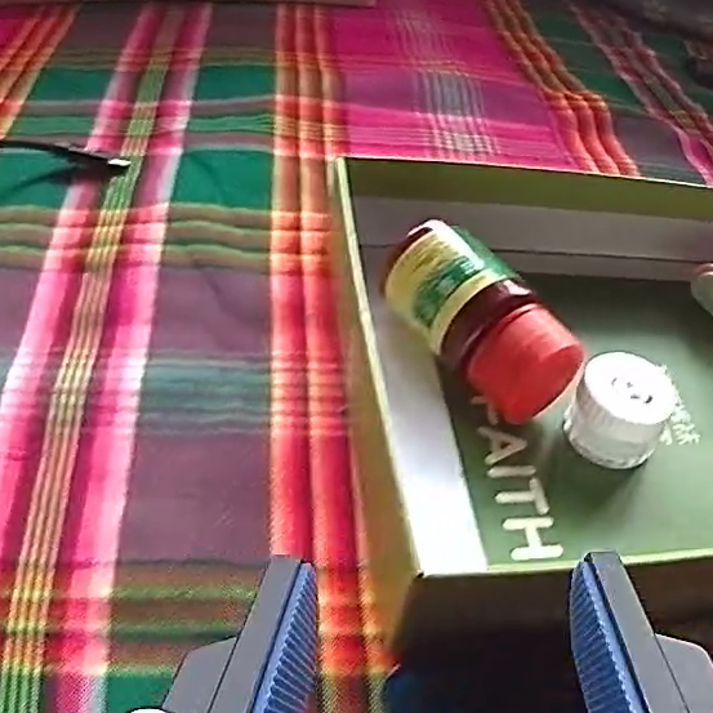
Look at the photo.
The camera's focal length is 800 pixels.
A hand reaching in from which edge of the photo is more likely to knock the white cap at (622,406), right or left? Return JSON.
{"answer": "right"}

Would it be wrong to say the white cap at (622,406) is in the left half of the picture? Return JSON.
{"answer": "yes"}

